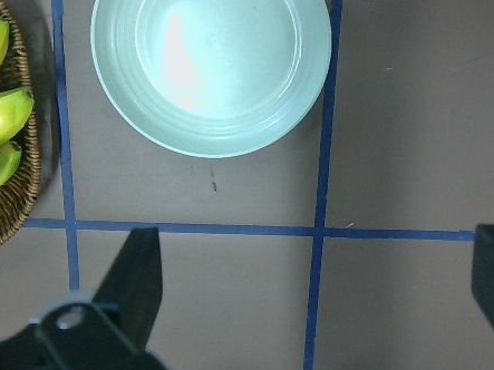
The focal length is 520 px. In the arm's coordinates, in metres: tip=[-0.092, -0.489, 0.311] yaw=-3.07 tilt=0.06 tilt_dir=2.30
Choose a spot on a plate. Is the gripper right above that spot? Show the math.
Plate: at (211, 35)
Spot straight below the gripper: (287, 69)
Offset right in the picture: about -0.065 m
Offset up in the picture: about 0.031 m
Picture right, in the arm's axes = (cos(yaw), sin(yaw)) = (cos(-3.07), sin(-3.07)) = (-0.997, -0.072)
Picture up, in the arm's axes = (-sin(yaw), cos(yaw)) = (0.072, -0.997)
Move = offset right * picture right + offset up * picture up = -0.065 * (-0.997, -0.072) + 0.031 * (0.072, -0.997) = (0.067, -0.026) m
Target = tip + move = (-0.092, -0.489) + (0.067, -0.026) = (-0.025, -0.515) m
Length of the move = sqrt(0.067^2 + (-0.026)^2) = 0.072 m
Lined up (within 0.02 m)? 0.072 >= 0.02, so no
